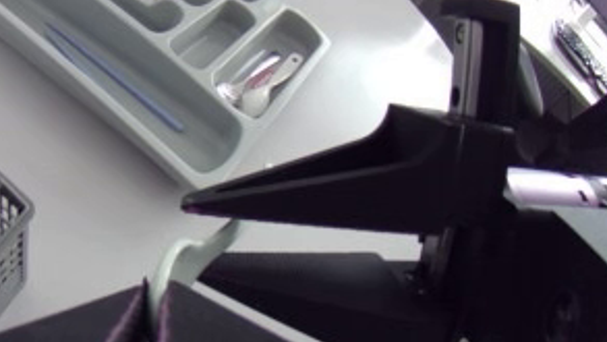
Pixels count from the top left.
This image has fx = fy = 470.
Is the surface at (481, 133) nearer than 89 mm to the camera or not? no
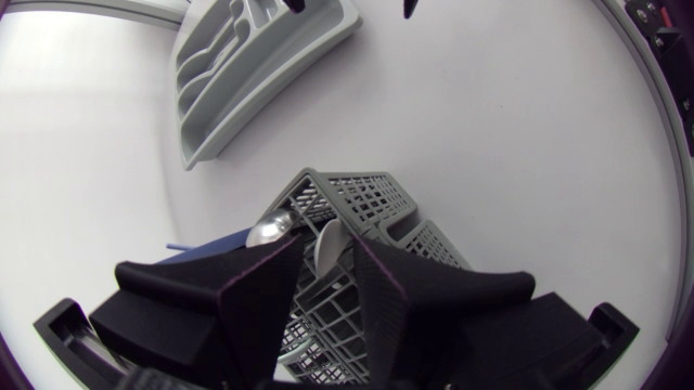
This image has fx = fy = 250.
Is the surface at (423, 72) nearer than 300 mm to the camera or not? yes
